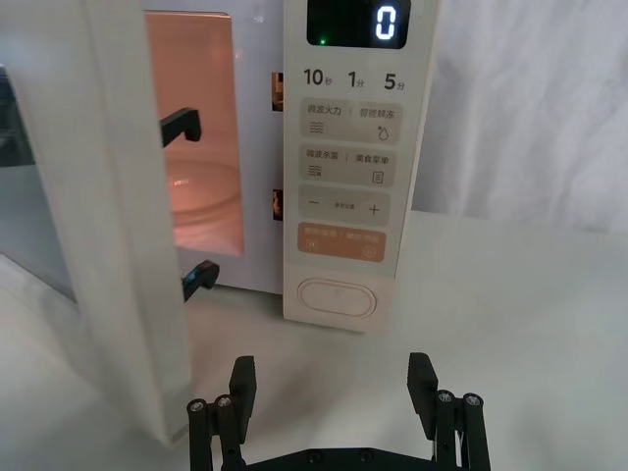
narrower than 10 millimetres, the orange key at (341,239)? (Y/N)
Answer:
N
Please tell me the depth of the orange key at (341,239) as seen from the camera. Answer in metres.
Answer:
0.257 metres
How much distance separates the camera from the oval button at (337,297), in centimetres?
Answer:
27.9 centimetres
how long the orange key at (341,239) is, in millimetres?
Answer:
58 millimetres
